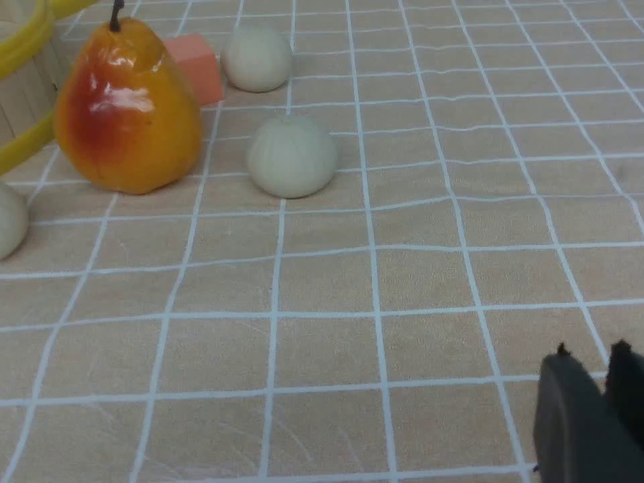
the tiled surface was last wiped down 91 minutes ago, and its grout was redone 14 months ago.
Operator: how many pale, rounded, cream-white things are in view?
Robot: there are three of them.
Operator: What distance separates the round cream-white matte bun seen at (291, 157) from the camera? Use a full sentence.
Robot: In this image, the depth of the round cream-white matte bun seen at (291, 157) is roughly 33.6 centimetres.
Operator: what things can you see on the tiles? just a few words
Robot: a pear, pale round objects, a pinkish-orange block, a yellow-rimmed container
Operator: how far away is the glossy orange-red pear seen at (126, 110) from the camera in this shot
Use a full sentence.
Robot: From the lens, the glossy orange-red pear seen at (126, 110) is about 32.1 centimetres away.
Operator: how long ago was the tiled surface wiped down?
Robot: it was wiped down 91 minutes ago.
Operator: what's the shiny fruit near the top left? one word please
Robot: pear
